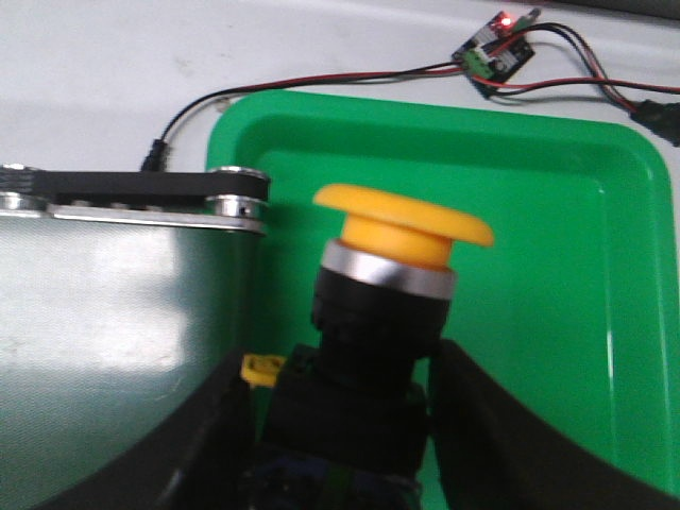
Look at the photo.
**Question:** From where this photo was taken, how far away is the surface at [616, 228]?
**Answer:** About 316 millimetres from the camera.

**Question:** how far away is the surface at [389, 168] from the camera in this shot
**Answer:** Depth: 304 millimetres.

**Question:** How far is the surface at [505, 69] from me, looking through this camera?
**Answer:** About 320 millimetres from the camera.

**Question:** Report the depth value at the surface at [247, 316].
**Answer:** That's 217 millimetres.

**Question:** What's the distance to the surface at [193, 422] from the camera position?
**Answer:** Its depth is about 84 millimetres.

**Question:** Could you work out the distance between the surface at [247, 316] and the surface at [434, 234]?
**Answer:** Approximately 131 millimetres.

